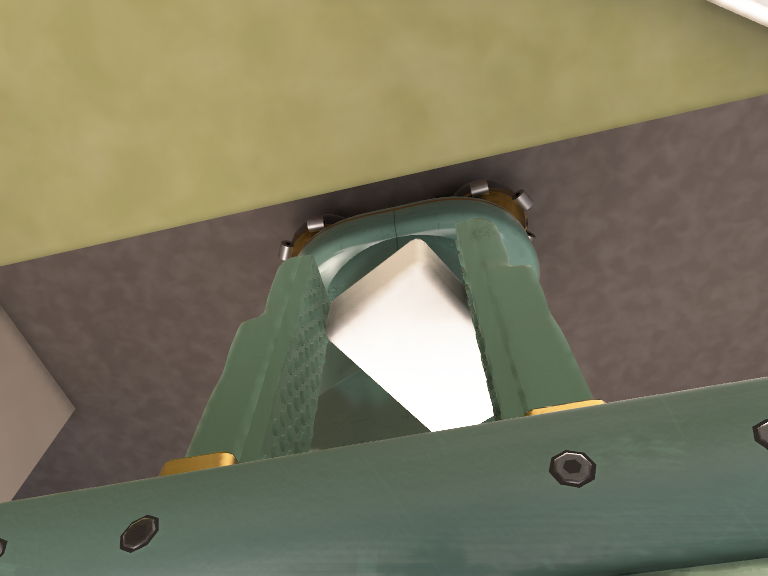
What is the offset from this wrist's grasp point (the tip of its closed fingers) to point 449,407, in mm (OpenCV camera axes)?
(17, 40, 3)

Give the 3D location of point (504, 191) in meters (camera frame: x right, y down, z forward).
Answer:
(0.228, -0.183, 1.015)

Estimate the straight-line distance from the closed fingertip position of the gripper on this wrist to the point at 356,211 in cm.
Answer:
102.6

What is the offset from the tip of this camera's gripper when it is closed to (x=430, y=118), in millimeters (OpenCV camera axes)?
(27, -100, 181)

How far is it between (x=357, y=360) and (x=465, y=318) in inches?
1.25

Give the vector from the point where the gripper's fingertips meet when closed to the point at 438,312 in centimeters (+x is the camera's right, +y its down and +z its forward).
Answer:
(1.2, 1.2, -1.4)

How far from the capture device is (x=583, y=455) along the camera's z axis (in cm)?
5.8

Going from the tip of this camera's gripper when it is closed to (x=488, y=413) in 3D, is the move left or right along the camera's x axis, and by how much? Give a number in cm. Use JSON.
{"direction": "right", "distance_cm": 2.9}

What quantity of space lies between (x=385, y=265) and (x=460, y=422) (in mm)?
52

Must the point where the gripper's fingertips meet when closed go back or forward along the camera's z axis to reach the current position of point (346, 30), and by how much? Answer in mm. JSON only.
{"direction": "forward", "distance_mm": 156}

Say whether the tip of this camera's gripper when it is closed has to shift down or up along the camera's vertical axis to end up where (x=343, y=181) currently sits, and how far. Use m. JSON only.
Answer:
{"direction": "up", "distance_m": 0.065}

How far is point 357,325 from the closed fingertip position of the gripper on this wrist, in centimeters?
2.1

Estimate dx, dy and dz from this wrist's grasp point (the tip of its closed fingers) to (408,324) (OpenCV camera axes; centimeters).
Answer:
(0.5, 1.5, -1.2)

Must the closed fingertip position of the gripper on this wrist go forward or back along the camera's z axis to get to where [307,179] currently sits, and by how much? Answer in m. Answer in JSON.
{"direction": "forward", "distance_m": 0.203}

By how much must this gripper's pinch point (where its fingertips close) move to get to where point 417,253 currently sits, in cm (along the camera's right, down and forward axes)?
(0.7, -0.3, -1.5)

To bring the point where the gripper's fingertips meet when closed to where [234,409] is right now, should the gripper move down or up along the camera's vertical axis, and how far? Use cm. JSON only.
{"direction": "down", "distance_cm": 2.8}

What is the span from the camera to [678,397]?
0.201 ft

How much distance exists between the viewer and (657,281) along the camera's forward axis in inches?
49.19

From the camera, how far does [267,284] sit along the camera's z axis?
1.262 metres

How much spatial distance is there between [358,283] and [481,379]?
44mm
